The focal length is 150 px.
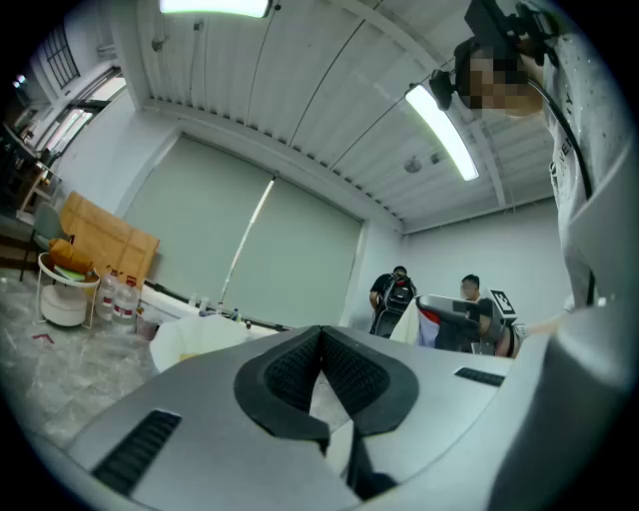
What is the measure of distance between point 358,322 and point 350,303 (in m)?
0.352

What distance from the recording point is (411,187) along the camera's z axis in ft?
7.023

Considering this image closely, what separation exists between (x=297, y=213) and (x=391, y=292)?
176.1 centimetres

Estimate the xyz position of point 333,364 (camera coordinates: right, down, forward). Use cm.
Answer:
(1.0, 7.3, 8.5)

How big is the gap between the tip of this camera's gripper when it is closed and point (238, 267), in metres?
2.038

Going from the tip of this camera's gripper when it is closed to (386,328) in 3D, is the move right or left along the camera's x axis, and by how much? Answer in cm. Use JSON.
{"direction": "right", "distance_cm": 66.9}

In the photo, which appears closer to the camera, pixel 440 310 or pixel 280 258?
pixel 440 310

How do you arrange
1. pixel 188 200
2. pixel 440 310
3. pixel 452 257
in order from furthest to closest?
pixel 452 257 → pixel 188 200 → pixel 440 310

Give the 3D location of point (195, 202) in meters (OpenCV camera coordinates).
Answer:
(-1.680, -0.702, 1.665)

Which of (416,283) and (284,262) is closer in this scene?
(284,262)

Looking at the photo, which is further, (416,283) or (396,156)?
(416,283)

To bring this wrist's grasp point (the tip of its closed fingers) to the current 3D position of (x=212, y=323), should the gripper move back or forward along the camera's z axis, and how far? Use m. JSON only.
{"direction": "forward", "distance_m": 1.088}

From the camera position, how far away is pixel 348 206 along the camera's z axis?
2.712 meters

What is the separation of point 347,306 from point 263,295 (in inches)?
53.83

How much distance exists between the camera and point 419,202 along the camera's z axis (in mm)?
2381

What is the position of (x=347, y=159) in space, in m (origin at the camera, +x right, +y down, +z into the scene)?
(0.448, -1.432, 2.049)

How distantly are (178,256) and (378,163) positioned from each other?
3035 mm

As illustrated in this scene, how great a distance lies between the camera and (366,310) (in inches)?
95.92

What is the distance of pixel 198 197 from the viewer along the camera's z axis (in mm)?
1690

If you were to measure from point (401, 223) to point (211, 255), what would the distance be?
142.13 inches

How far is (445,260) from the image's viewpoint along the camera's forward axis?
7.280 feet

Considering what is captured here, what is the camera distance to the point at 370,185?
2.427 meters

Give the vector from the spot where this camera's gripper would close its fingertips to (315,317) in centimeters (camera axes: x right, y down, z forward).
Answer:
(-6.1, 94.9, 211.8)

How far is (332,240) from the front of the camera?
2569 millimetres

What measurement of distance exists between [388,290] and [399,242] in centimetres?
213.2

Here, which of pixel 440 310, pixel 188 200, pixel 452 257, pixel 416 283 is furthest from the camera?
pixel 416 283

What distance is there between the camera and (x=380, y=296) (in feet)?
5.379
